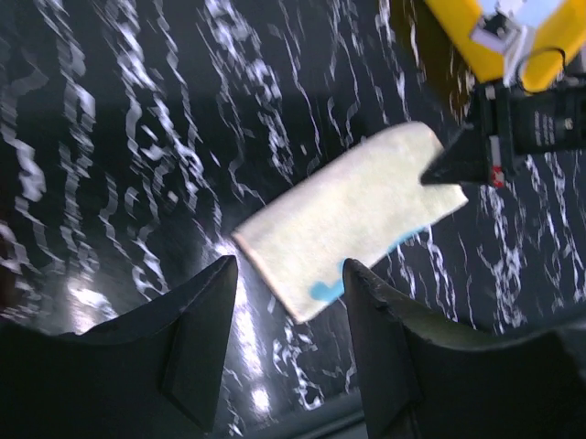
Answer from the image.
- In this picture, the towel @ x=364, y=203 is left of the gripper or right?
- Right
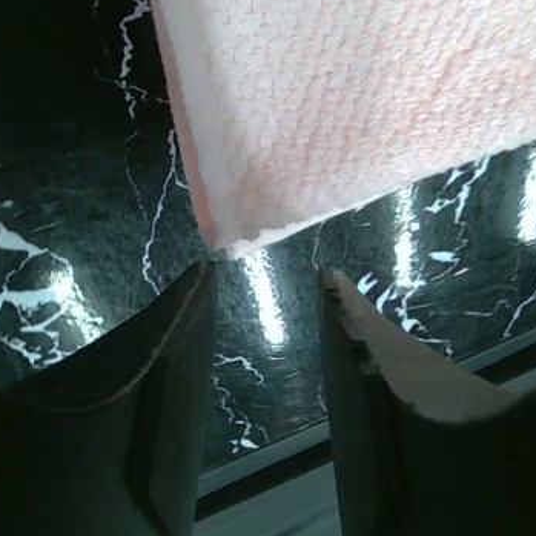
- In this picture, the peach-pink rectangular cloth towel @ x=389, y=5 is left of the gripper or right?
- Right
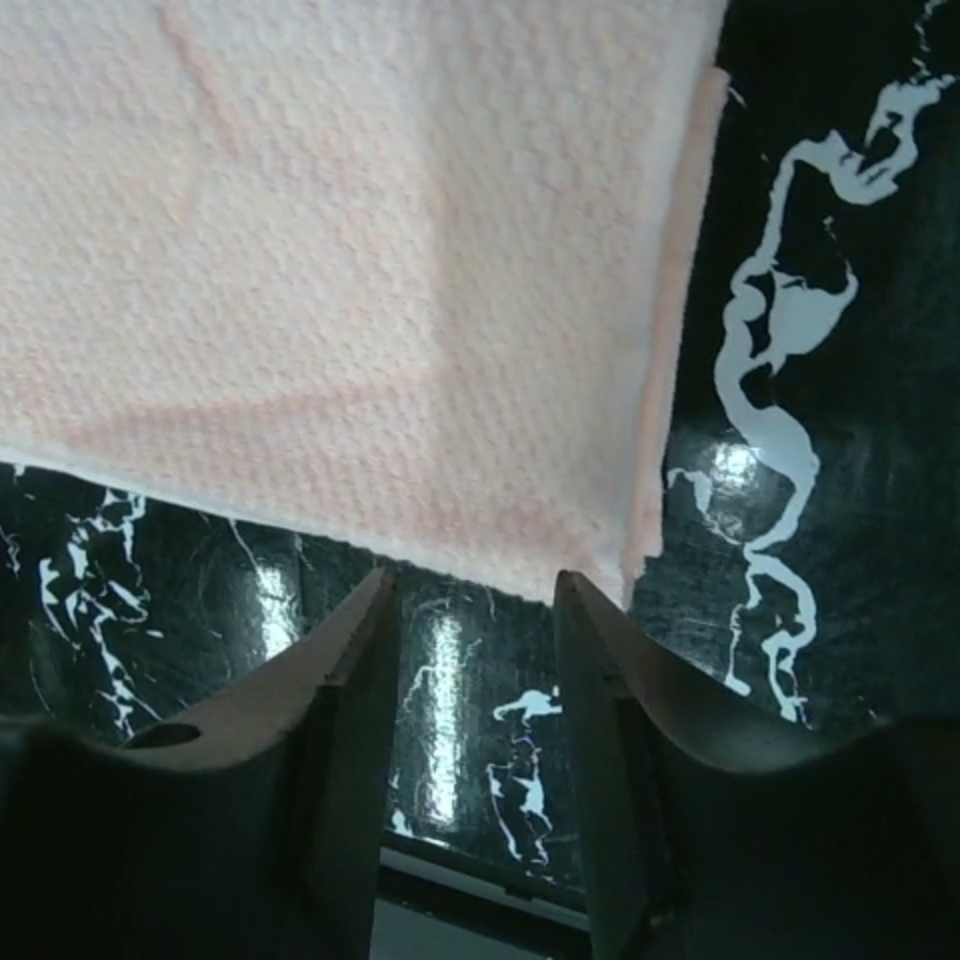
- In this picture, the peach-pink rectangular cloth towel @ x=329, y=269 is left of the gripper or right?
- Left
